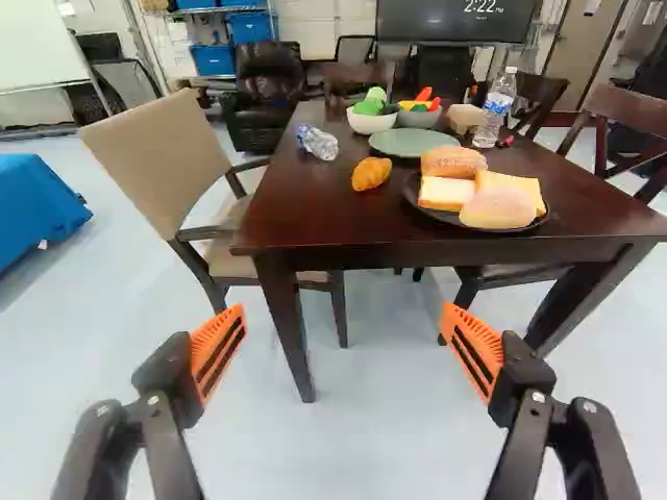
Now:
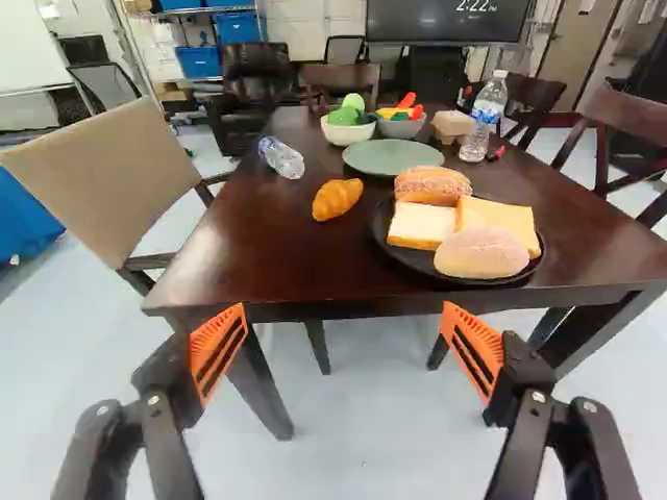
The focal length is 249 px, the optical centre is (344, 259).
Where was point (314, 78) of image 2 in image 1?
[333, 74]
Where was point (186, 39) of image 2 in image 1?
[198, 38]
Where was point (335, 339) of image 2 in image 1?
[355, 314]
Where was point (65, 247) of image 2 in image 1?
[91, 232]
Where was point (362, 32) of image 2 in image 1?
[372, 32]
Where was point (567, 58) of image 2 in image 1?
[572, 59]
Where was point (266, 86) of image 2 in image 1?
[278, 85]
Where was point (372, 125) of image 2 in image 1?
[394, 115]
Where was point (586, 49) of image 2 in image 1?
[590, 50]
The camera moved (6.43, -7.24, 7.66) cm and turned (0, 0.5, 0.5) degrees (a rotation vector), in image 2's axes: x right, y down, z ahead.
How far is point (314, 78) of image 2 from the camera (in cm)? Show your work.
Same point in image 1: (333, 74)
Lens distortion: small
Without the rotation = (333, 74) rotated by (0, -0.5, -0.5) degrees = (329, 74)
Disparity in x = 329 - 314 = 15 px
Pixels from centre = 329 - 344 = -15 px
Depth = (focal length * move right - pixels from centre * move ahead) / disparity = (249 * 6.43 - (-15) * 7.66) / 15 = (1601.07 - (-114.9)) / 15 = 1715.97 / 15 = 114.4 cm
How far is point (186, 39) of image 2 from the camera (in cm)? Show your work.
Same point in image 1: (198, 38)
Lens distortion: small
Without the rotation = (198, 38) rotated by (0, -0.5, -0.5) degrees = (193, 38)
Disparity in x = 193 - 186 = 7 px, too small to triangulate
Estimated depth: about 290.2 cm
